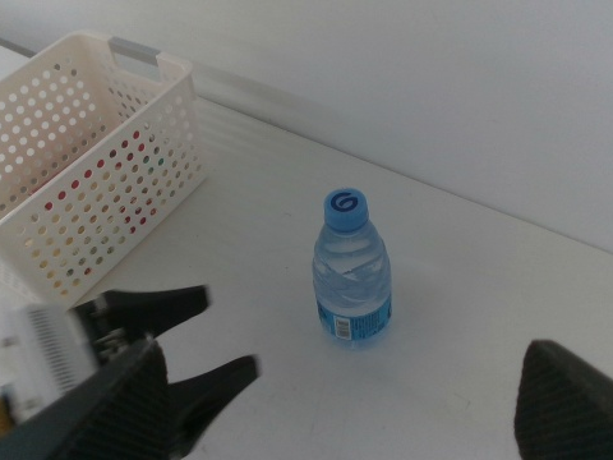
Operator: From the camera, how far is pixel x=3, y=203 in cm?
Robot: About 66.2 centimeters.
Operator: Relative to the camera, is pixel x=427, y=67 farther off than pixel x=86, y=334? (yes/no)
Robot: Yes.
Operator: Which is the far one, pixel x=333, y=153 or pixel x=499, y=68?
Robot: Pixel x=333, y=153.
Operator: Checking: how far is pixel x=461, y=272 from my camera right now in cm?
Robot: About 56.6 centimeters.
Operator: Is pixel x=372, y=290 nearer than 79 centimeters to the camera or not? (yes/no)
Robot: Yes.
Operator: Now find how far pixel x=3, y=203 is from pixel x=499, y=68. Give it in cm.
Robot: About 54.7 centimeters.
